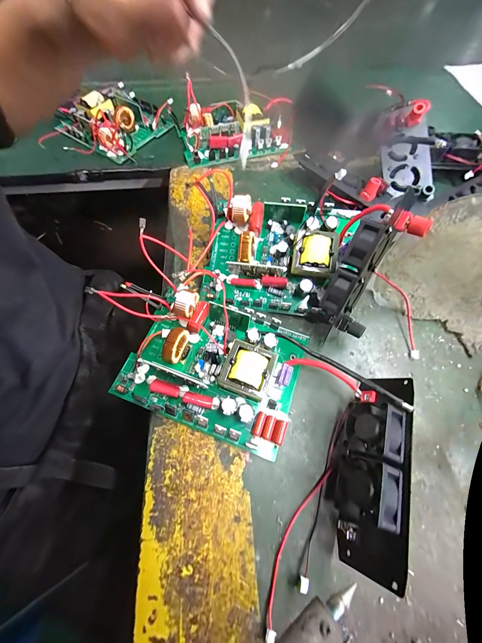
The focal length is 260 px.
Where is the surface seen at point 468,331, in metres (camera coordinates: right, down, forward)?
(0.242, 0.010, 0.272)

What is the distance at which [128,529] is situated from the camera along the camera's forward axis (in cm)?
30.9

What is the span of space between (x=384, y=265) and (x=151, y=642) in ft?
1.218

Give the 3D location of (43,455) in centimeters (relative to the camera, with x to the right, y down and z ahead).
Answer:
(-22.6, 15.4, 29.2)

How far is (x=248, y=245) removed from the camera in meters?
0.263

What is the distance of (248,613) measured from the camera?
186 mm

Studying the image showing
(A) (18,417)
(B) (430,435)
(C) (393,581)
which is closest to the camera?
(C) (393,581)

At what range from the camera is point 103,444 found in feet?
1.080

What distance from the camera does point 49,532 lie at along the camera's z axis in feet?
0.965

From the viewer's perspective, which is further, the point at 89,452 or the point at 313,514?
the point at 89,452

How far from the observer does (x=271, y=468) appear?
0.741 feet

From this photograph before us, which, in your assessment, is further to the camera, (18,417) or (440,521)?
(18,417)

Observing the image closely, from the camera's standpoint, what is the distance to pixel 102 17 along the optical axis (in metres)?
0.166

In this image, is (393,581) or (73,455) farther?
(73,455)

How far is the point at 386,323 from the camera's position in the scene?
28.6 cm

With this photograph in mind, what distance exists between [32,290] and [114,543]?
31.0cm

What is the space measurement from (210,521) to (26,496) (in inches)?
9.47

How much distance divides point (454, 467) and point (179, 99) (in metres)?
0.710

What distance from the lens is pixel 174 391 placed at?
23.7 cm

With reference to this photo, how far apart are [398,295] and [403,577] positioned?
0.237 metres

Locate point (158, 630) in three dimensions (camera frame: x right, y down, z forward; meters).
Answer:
(-0.058, 0.219, 0.181)

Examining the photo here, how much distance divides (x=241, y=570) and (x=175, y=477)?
84 mm

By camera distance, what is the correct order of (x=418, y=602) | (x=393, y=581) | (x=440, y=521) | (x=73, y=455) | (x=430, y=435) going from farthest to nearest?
(x=73, y=455), (x=430, y=435), (x=440, y=521), (x=418, y=602), (x=393, y=581)
